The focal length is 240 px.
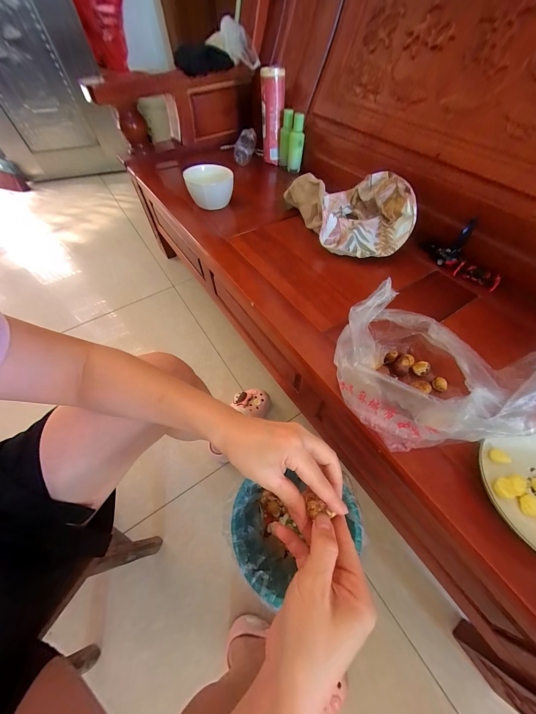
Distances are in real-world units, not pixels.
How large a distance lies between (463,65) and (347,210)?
331 mm

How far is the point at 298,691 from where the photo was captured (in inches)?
5.72

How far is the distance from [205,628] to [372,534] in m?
0.435

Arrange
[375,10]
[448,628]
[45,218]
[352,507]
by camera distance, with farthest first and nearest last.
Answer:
[45,218]
[375,10]
[448,628]
[352,507]

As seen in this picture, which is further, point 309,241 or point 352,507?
point 309,241

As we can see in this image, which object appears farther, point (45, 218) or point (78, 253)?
point (78, 253)

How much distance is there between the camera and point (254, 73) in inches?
32.20

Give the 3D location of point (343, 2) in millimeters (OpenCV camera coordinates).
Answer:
(208, -978, 674)

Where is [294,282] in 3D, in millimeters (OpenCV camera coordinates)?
(61, -171, 563)

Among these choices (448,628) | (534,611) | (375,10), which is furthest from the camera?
(375,10)

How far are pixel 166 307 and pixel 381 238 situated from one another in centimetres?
84.3

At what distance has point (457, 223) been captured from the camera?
584 mm

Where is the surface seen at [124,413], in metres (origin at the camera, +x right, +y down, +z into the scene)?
(-0.164, 0.064, 0.279)

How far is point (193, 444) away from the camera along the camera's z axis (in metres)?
0.731

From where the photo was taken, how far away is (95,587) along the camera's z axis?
1.865 feet

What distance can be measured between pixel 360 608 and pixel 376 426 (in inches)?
7.19

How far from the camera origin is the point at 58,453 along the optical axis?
1.056ft

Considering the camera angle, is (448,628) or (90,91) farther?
(90,91)

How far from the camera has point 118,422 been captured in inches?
12.75

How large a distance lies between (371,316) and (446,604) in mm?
701

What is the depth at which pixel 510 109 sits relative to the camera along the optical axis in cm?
48.1

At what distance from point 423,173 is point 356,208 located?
0.179 metres

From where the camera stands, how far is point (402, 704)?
480mm
